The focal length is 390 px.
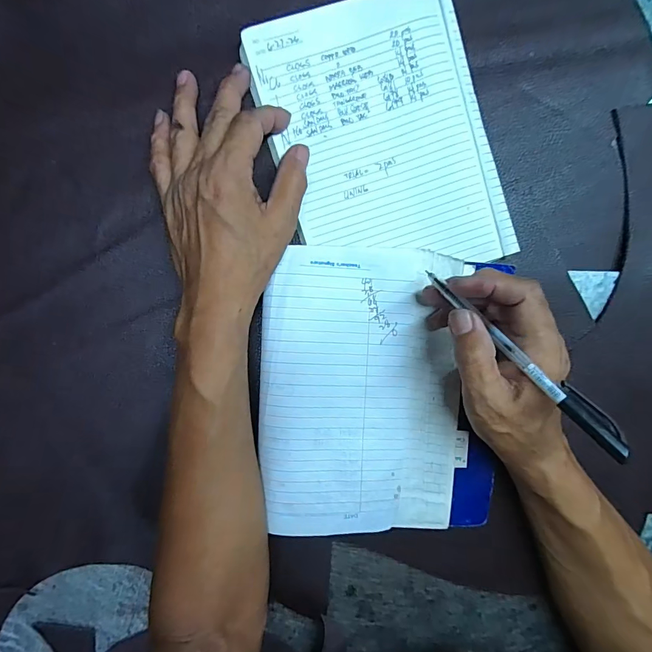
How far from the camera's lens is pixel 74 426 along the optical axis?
0.960 feet

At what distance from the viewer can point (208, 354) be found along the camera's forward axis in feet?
0.80

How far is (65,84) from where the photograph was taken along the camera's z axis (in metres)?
0.27

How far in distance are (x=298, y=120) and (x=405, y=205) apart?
9.7 centimetres

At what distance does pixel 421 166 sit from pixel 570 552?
0.30 m

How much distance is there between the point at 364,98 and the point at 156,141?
0.15 metres

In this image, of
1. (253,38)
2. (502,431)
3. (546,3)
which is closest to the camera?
(502,431)

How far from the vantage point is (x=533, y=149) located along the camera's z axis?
0.31m

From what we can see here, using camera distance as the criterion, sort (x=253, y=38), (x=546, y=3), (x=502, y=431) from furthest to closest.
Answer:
(x=546, y=3)
(x=253, y=38)
(x=502, y=431)

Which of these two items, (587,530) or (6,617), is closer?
(587,530)

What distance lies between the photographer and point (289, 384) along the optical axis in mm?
282

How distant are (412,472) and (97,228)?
294 millimetres

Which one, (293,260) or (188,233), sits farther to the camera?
(293,260)

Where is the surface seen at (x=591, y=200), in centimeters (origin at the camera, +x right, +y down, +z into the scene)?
(20.7, -9.7, 31.6)

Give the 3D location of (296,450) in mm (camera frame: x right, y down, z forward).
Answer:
(-22, 92, 280)

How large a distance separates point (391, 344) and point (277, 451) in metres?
0.12

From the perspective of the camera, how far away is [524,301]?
0.23m

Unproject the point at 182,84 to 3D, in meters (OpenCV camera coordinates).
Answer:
(-0.097, -0.162, 0.273)

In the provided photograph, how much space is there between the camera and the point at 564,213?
313 millimetres

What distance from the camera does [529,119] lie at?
12.06 inches

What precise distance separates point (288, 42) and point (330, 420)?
0.26 meters

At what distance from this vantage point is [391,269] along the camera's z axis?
0.29 meters

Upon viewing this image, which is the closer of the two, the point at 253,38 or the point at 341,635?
the point at 253,38
